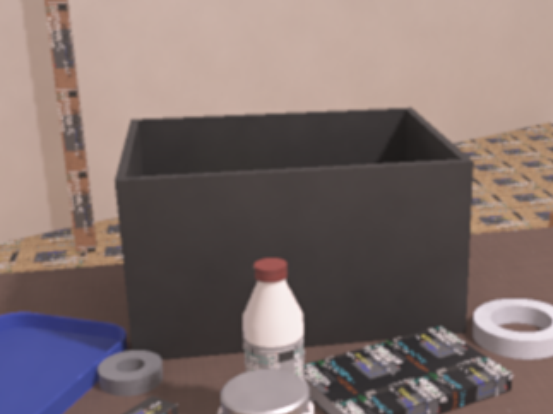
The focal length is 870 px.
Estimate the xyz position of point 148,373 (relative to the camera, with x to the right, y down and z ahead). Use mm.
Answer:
(-139, 182, 958)

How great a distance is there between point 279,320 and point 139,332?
0.258 metres

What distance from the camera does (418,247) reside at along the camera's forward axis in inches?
39.80

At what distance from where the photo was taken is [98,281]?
1256mm

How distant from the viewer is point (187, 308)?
100.7 cm

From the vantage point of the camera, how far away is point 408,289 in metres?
1.027

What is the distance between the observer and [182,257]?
0.987m

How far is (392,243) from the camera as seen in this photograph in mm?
1006

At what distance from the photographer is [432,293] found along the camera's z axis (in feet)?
3.385

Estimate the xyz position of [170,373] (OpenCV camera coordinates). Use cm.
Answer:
(-11.9, 18.9, 99.4)

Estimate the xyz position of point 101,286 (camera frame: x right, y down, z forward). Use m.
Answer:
(-0.242, 0.112, 1.239)

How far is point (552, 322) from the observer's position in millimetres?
1031

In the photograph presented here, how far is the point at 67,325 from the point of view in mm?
1096
